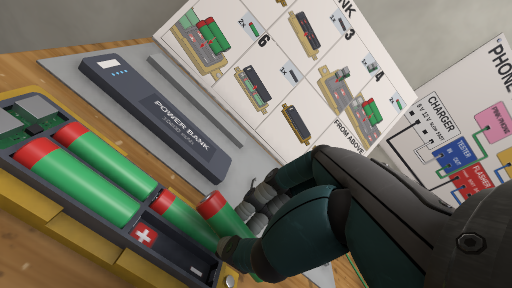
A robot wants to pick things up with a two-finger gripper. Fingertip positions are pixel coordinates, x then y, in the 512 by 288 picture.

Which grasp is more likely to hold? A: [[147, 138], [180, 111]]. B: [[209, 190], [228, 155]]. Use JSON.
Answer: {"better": "A", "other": "off_balance"}

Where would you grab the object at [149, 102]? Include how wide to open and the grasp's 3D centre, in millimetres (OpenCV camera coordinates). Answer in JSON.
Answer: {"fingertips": [[124, 130], [173, 99]], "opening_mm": 90, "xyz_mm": [-107, -33, 229]}

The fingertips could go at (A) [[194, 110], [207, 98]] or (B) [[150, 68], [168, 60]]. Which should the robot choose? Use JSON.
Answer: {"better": "A", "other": "off_balance"}

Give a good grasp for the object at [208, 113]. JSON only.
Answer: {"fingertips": [[195, 115], [213, 101]]}

